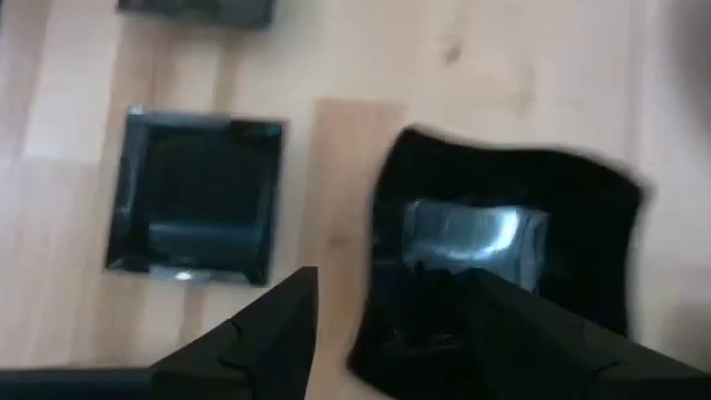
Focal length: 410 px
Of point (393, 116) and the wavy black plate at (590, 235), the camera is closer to the wavy black plate at (590, 235).
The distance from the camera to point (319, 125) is 0.171 meters.
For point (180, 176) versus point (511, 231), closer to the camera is point (511, 231).
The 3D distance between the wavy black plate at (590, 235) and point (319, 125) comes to 0.108 meters.
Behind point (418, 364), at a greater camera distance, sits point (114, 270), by 0.022 meters.
